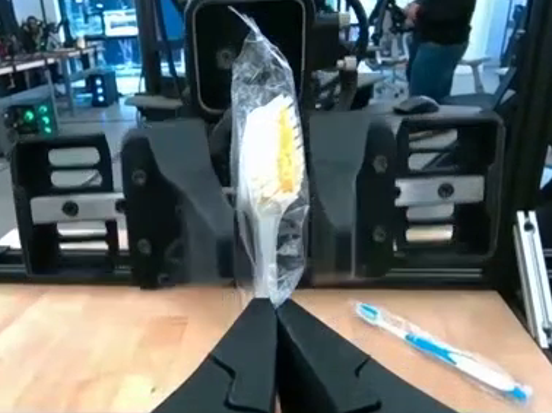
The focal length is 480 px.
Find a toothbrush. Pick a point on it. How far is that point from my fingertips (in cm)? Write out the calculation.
Where the fingertips would meet: at (269, 315), depth ≈ 11.0 cm
Toothbrush: at (482, 374), depth ≈ 44.1 cm
Ahead = object depth - fingertip depth = 44.1 - 11.0 = 33.1 cm
Right of the fingertips ≈ 23.1 cm
Down from the fingertips ≈ 11.4 cm
Distance = √(ahead² + right² + down²) = √(33.1² + 23.1² + 11.4²) = 41.9 cm
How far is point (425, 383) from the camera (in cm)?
44.4
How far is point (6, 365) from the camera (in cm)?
49.9
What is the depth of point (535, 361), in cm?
46.3
